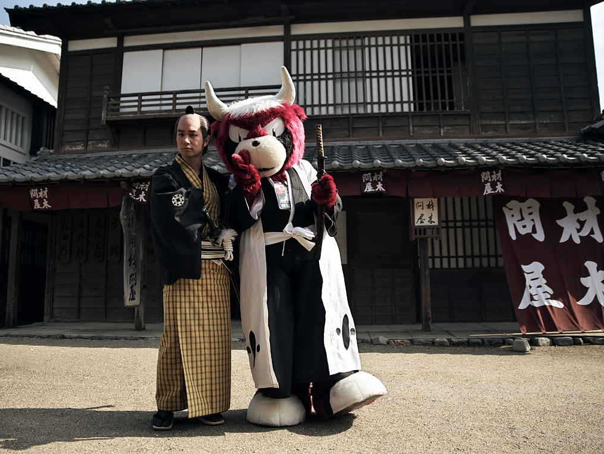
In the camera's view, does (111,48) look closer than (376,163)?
No

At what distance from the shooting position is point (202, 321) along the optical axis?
274 cm

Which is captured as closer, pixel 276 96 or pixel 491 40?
pixel 276 96

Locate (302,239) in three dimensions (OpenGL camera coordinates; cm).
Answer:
(0, -9, -291)

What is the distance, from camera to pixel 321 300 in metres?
2.85

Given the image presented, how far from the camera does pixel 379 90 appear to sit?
8597mm

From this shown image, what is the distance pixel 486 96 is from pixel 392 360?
588 cm

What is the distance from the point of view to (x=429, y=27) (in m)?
8.76

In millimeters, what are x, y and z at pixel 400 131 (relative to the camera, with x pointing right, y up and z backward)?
(1956, 1912, -8518)

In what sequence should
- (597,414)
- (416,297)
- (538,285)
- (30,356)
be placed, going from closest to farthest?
(597,414) < (30,356) < (538,285) < (416,297)

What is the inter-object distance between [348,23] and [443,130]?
301cm

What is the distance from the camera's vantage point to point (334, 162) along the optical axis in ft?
21.3

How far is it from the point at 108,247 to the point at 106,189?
1.82 m

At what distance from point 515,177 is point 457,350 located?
2.92 metres

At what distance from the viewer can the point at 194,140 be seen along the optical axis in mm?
2949

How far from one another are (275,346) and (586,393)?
113 inches

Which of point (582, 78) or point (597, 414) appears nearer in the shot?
point (597, 414)

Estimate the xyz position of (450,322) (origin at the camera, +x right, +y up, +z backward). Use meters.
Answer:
(2.81, -1.82, -8.11)

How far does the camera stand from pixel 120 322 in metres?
8.57

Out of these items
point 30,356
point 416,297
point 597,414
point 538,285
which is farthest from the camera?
point 416,297

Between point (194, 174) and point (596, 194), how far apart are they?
21.2ft

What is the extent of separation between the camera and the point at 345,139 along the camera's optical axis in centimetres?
846

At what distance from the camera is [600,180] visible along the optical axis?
21.9 feet
